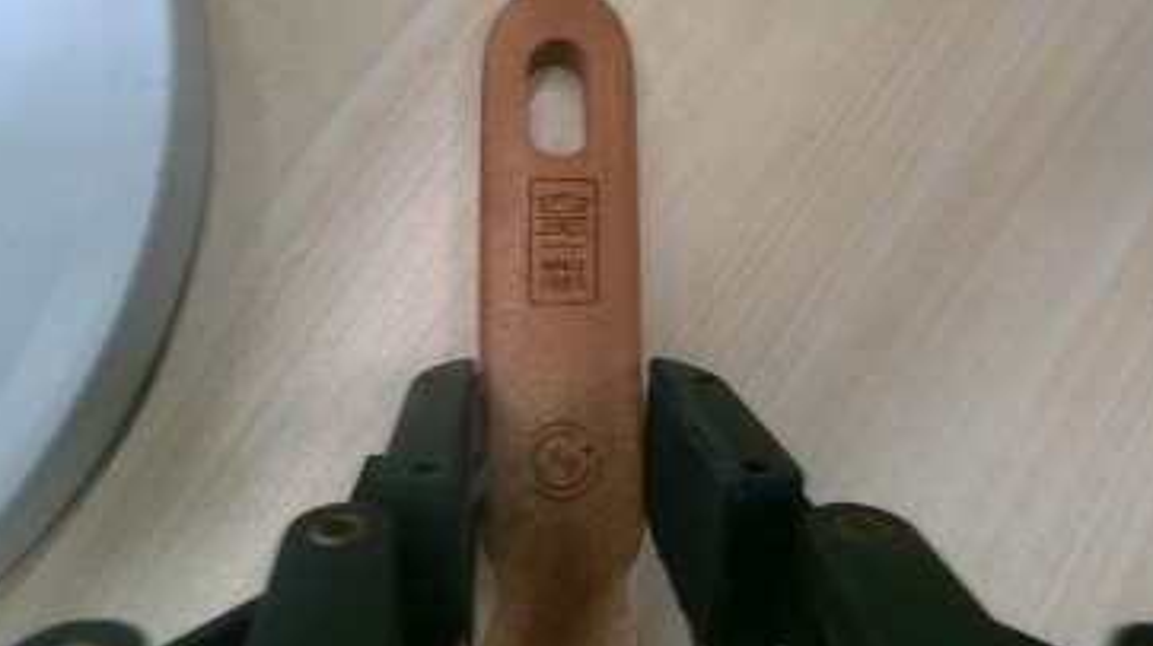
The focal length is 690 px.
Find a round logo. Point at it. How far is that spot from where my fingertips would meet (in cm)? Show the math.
Where the fingertips would meet: at (557, 421), depth: about 11.4 cm
Round logo: at (565, 456), depth: about 9.1 cm
Ahead = object depth - fingertip depth = 9.1 - 11.4 = -2.3 cm
Right of the fingertips: about -0.1 cm
Down from the fingertips: about 0.3 cm
Distance = sqrt(ahead^2 + right^2 + down^2) = sqrt((-2.3)^2 + (-0.1)^2 + 0.3^2) = 2.3 cm
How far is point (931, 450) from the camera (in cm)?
11.4
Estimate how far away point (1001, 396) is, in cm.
11.5
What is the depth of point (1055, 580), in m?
0.11
